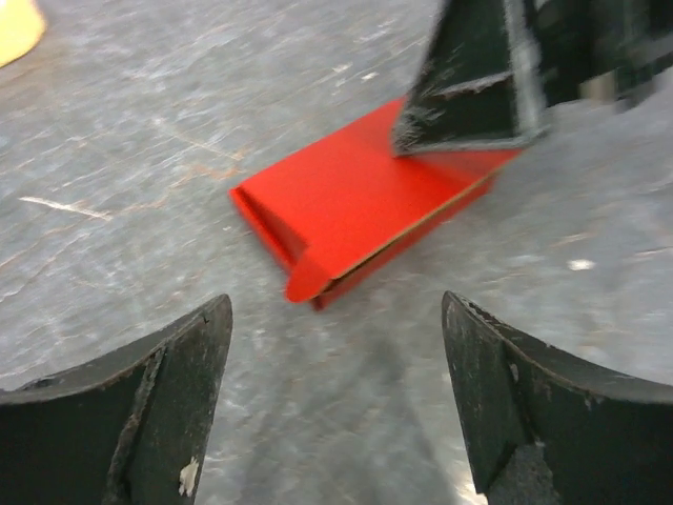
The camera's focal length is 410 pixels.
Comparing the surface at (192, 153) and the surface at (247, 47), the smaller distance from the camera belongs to the surface at (192, 153).
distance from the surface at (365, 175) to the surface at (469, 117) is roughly six centimetres
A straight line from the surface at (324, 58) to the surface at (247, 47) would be seven centimetres long.
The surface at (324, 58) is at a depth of thirty-three centimetres.
